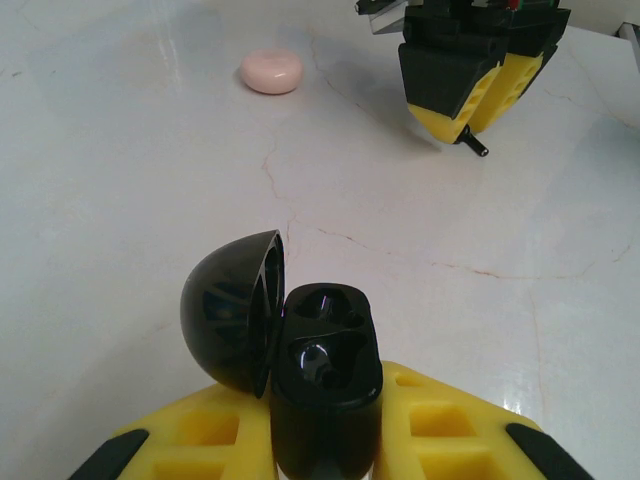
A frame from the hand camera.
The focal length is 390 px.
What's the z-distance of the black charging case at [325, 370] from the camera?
3.0 in
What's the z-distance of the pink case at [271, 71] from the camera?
11.7 in
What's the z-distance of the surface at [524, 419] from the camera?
2.4 in
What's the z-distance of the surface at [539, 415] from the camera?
6.6 in
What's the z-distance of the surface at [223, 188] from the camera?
9.3 in
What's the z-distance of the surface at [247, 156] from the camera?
10.2 in
